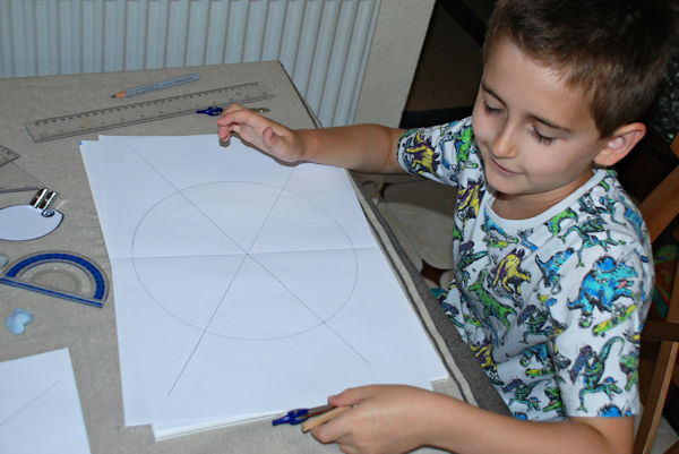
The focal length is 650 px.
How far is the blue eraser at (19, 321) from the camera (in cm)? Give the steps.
Edges: (27, 310), (11, 332)
Real size across the line of sight ≈ 2.8 cm
Apparent size = sqrt((27 - 11)^2 + (332 - 310)^2) = 27 px
Depth = focal length * real size / apparent size = 650 * 2.8 / 27 = 67.4 cm
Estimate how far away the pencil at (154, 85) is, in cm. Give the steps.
Edges: (110, 97), (199, 76)
Real size across the line of sight ≈ 14.4 cm
Apparent size = sqrt((199 - 110)^2 + (97 - 76)^2) = 91 px
Depth = focal length * real size / apparent size = 650 * 14.4 / 91 = 102.9 cm
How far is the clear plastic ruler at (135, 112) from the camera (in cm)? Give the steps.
Edges: (27, 133), (269, 91)
Real size across the line of sight ≈ 36.9 cm
Apparent size = sqrt((269 - 27)^2 + (133 - 91)^2) = 246 px
Depth = focal length * real size / apparent size = 650 * 36.9 / 246 = 97.5 cm
